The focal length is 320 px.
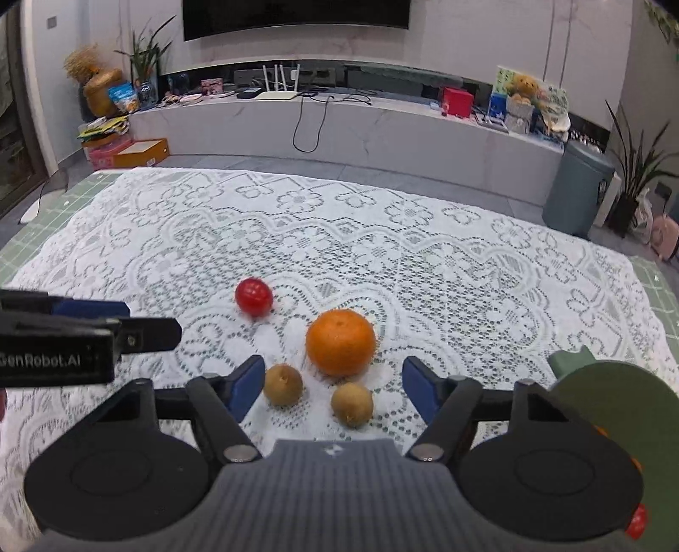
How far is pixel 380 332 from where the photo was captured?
25.1 centimetres

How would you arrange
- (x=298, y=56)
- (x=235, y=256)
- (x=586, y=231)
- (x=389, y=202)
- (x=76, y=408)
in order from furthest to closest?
(x=298, y=56), (x=586, y=231), (x=389, y=202), (x=235, y=256), (x=76, y=408)

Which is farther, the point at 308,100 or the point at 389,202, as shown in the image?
the point at 308,100

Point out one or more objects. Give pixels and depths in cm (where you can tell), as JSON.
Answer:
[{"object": "table", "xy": [655, 294]}, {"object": "white lace cloth", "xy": [382, 238]}, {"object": "orange", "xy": [340, 347], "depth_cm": 20.1}, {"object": "red fruit", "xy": [254, 297], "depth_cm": 24.7}, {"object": "green dish", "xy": [610, 408]}]

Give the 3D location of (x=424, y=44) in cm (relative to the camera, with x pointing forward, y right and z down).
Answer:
(115.1, 42.7, -115.0)

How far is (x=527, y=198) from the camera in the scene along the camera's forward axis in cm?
128.9

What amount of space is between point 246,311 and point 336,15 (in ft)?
4.973

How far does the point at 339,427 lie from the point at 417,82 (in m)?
1.654

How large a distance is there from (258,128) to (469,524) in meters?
1.643

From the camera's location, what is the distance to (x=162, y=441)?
0.054 metres

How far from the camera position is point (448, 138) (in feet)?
4.050

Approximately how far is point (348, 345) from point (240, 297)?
10.1 centimetres

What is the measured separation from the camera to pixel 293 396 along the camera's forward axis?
19.4 centimetres

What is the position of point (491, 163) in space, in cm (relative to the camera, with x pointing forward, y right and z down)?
(124.4, 71.1, -55.7)

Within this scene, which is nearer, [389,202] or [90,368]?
[90,368]

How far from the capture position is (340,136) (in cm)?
135.3

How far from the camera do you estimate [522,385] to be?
8.3 centimetres

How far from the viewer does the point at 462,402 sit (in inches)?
3.06
